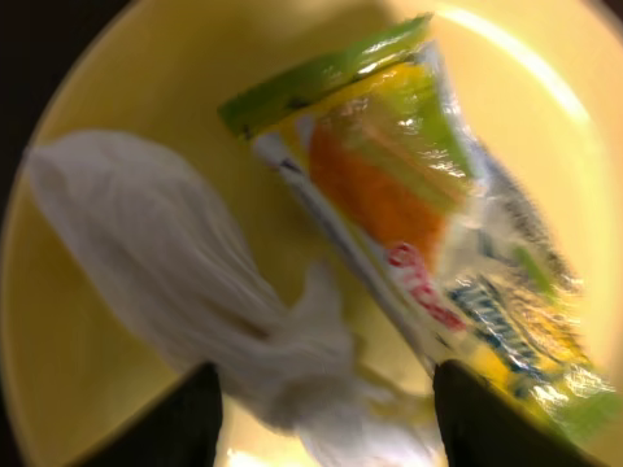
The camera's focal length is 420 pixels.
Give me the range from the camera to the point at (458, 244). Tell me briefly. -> The scene depth at the point at (458, 244) is 119 mm.
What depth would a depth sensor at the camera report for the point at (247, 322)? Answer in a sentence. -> The z-distance from the camera to the point at (247, 322) is 96 mm.
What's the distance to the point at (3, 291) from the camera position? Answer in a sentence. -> The distance between the lens and the point at (3, 291) is 83 mm.
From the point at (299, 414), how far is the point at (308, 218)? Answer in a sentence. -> As the crow flies, the point at (299, 414) to the point at (308, 218) is 48 mm.
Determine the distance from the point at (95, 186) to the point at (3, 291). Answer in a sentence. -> A string stretched from the point at (95, 186) to the point at (3, 291) would measure 27 mm.
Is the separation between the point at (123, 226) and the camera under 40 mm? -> No
